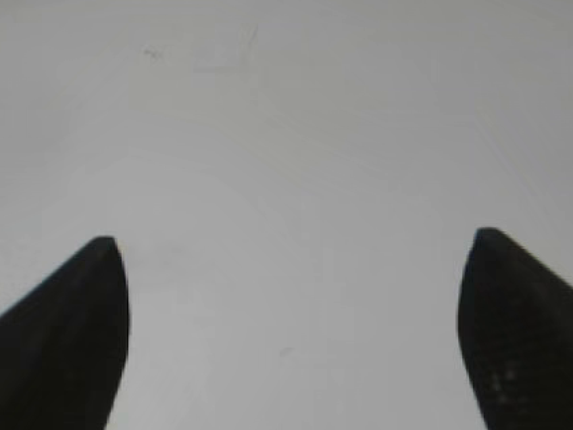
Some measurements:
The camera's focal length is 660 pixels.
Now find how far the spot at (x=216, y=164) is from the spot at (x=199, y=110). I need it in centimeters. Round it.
roughly 5cm

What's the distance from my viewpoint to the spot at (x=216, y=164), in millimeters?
roughly 397mm

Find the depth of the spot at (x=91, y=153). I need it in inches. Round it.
roughly 16in

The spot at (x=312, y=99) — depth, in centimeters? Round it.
roughly 42cm

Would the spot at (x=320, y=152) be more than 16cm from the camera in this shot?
yep

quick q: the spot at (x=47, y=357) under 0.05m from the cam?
nope

